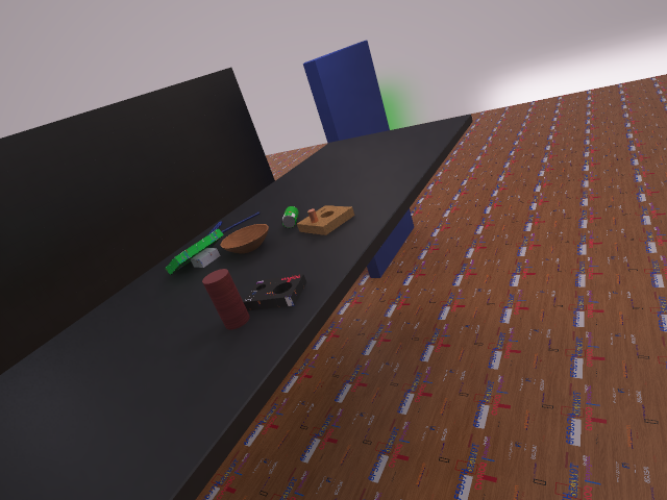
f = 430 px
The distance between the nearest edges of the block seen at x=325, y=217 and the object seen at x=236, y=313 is 269 mm.
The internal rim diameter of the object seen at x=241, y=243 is 108 mm.
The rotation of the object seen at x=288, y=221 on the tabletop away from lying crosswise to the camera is 88 degrees.
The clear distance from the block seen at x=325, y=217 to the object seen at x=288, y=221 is 32 mm.
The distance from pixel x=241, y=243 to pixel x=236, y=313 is 355 mm.
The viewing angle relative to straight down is 66 degrees.
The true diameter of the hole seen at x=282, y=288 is 34 mm.
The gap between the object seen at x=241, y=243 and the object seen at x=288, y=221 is 38 mm.
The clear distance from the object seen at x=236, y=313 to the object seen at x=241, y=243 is 229 mm.
